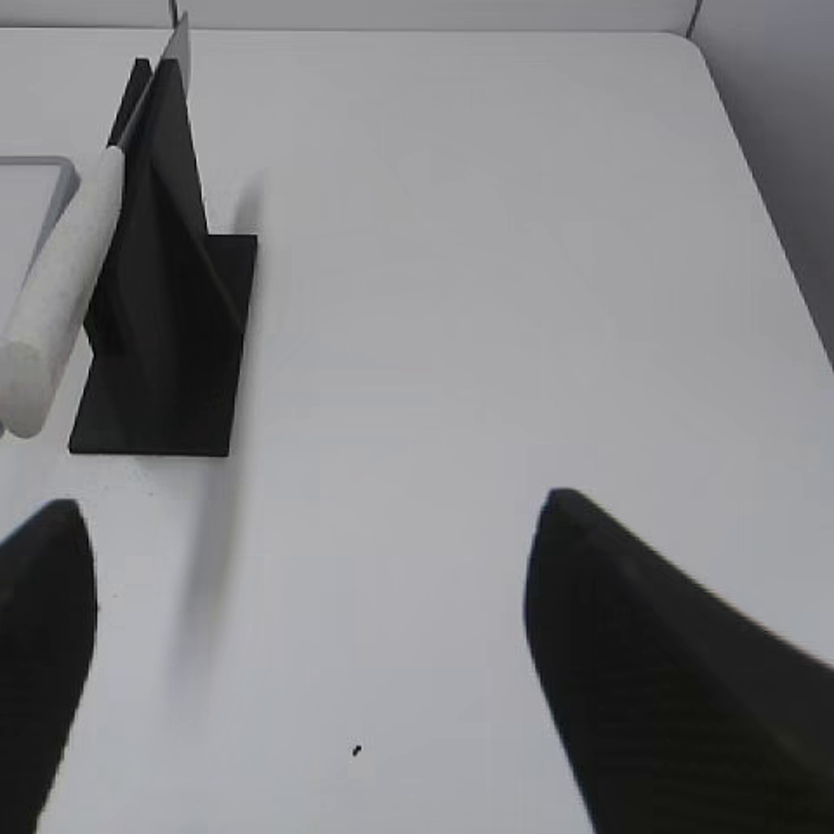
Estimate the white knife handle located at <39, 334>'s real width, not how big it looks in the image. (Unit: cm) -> 2.1 cm, roughly.
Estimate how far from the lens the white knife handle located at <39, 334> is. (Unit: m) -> Its depth is about 0.267 m.
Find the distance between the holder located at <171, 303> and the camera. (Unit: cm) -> I'd say 41.0 cm.
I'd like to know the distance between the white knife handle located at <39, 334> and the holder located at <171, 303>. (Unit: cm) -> Around 14.5 cm.
